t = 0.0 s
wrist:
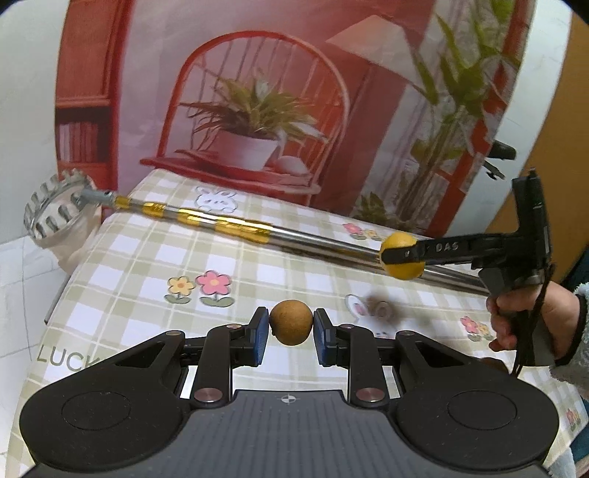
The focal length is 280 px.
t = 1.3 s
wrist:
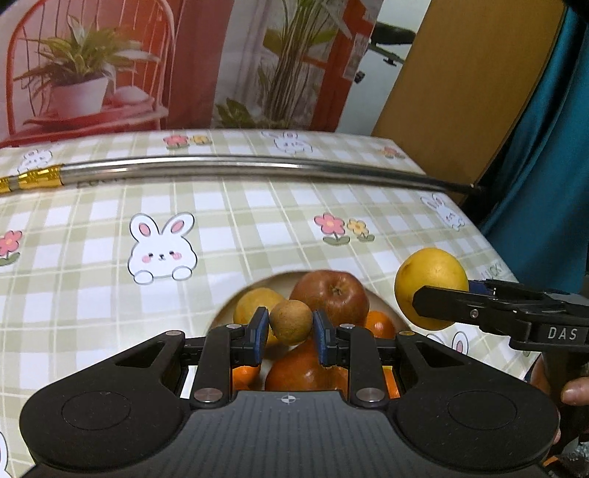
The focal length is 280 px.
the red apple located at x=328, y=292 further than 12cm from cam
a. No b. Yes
b. Yes

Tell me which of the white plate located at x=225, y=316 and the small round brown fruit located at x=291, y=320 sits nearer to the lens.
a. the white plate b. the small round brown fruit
b. the small round brown fruit

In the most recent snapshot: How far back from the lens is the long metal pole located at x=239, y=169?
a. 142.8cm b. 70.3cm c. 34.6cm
c. 34.6cm

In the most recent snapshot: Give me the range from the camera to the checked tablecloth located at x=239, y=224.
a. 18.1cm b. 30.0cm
b. 30.0cm

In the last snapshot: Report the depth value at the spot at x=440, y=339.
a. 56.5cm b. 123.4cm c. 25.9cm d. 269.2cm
c. 25.9cm

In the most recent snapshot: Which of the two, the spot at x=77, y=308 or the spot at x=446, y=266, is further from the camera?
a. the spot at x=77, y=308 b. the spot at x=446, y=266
a. the spot at x=77, y=308

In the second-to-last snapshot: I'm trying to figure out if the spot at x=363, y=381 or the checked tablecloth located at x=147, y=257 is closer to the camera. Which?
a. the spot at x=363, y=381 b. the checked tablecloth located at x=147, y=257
a. the spot at x=363, y=381

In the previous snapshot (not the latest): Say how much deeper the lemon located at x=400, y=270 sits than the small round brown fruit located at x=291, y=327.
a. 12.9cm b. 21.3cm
a. 12.9cm

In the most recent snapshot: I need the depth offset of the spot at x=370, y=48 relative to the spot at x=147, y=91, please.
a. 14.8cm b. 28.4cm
b. 28.4cm

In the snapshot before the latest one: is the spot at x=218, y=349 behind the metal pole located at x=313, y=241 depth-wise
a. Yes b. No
b. No

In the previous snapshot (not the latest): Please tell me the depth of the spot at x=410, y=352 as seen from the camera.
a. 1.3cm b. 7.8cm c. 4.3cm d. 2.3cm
b. 7.8cm

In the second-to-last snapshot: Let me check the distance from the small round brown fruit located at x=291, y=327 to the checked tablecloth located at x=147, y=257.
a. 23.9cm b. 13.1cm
a. 23.9cm

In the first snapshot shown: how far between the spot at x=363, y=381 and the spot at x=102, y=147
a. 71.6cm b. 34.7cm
a. 71.6cm

